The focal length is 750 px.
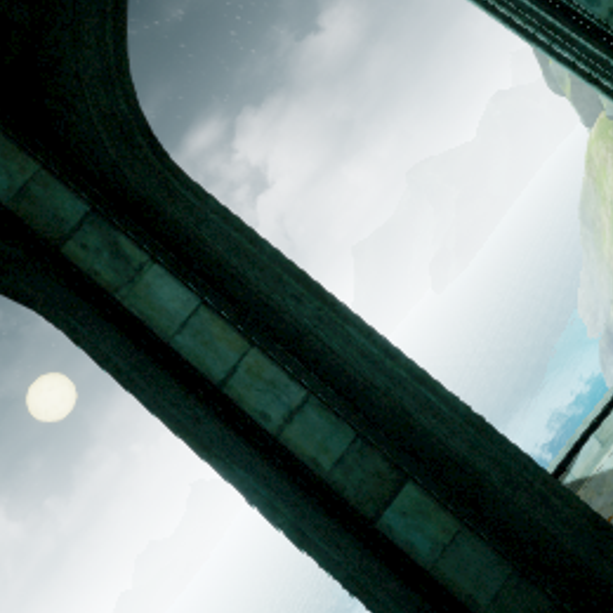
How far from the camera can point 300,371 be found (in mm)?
5073

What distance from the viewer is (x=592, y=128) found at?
70089 mm

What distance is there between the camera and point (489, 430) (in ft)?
17.1

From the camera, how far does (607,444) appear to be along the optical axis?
8020mm

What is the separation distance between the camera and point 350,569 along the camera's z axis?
16.8 feet

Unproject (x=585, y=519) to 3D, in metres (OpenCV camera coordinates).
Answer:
(1.80, 1.31, 5.16)

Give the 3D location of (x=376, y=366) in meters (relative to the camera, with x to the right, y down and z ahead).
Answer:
(0.47, 0.35, 5.21)

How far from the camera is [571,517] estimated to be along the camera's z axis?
5127 mm

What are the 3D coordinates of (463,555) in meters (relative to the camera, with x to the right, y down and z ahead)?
(0.93, 1.42, 4.82)

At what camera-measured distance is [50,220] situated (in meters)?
4.87

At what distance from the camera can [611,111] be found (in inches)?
2584

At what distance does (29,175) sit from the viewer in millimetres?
4820
